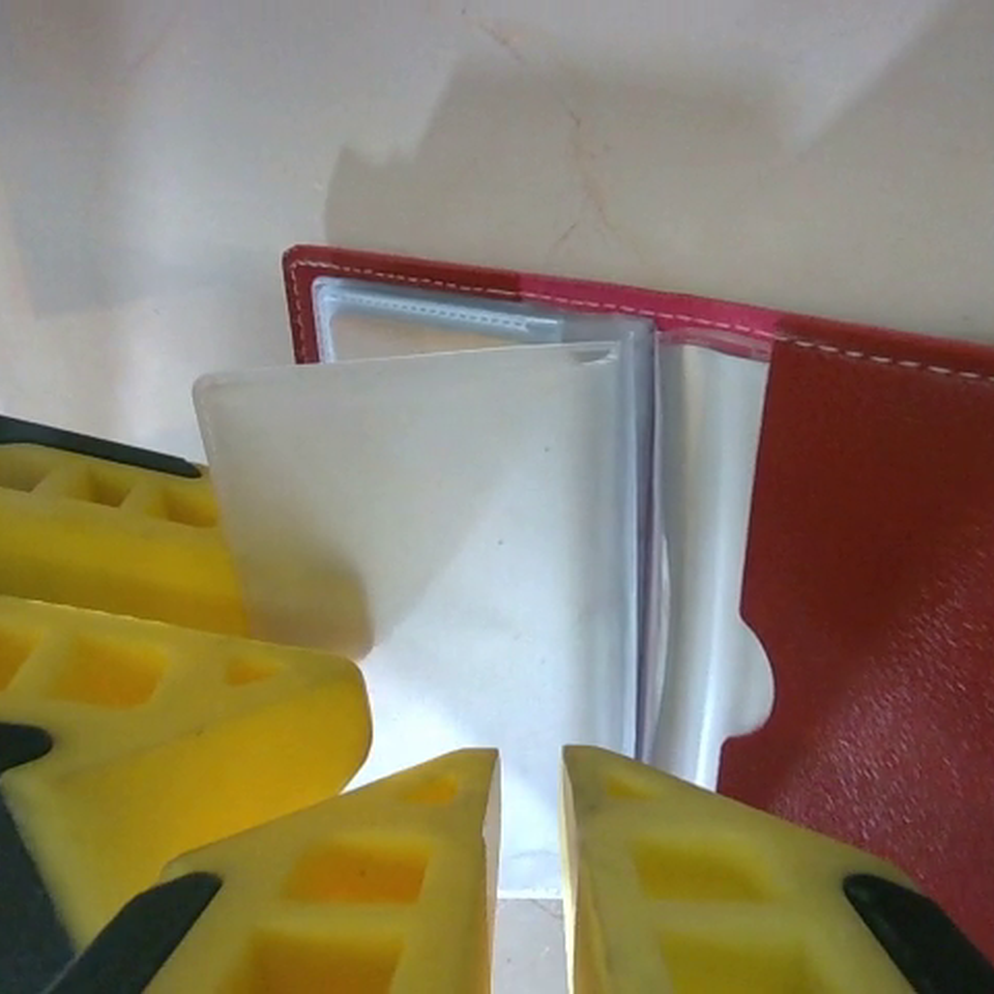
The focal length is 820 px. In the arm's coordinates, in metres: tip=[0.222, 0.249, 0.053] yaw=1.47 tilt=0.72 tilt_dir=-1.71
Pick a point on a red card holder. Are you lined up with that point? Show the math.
Red card holder: at (963, 570)
Going straight down, the gripper lands at: (690, 652)
Gap right in the picture ≈ 0.031 m
Gap up in the picture ≈ 0.027 m
Picture right, in the arm's axes = (cos(yaw), sin(yaw)) = (cos(1.47), sin(1.47)) = (0.101, 0.995)
Picture up, in the arm's axes = (-sin(yaw), cos(yaw)) = (-0.995, 0.101)
Move = gap right × picture right + gap up × picture up = 0.031 × (0.101, 0.995) + 0.027 × (-0.995, 0.101) = (-0.024, 0.034) m
New position = tip + move = (0.222, 0.249) + (-0.024, 0.034) = (0.198, 0.283) m
Length of the move = √((-0.024)² + 0.034²) = 0.042 m
Lined up (within 0.02 m)? 0.042 ≥ 0.02, so no
